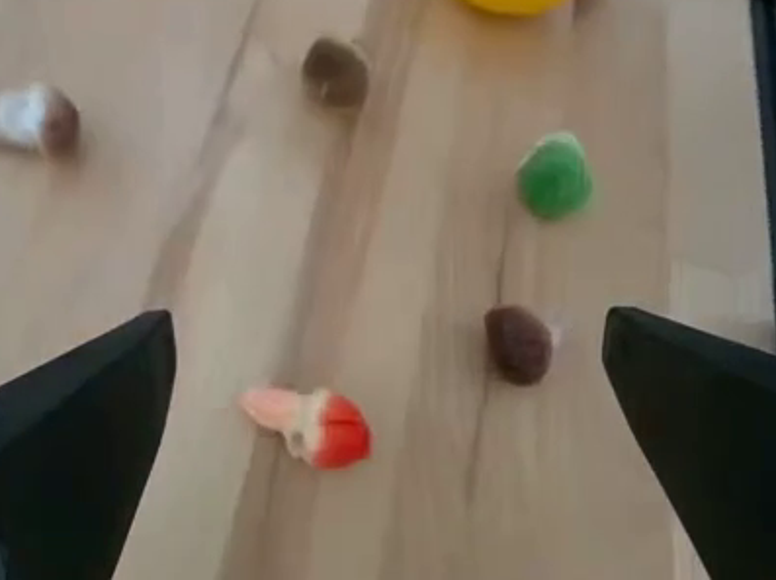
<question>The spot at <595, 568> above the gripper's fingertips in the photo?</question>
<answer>no</answer>
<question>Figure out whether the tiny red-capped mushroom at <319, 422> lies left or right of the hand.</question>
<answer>left</answer>
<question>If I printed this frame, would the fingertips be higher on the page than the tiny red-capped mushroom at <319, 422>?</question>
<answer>yes</answer>
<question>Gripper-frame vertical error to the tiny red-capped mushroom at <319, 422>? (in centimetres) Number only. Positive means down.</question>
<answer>6.1</answer>
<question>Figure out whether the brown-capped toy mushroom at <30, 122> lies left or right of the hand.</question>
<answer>left</answer>
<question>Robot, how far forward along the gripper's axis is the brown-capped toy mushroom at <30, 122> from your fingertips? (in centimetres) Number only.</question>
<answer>11.6</answer>
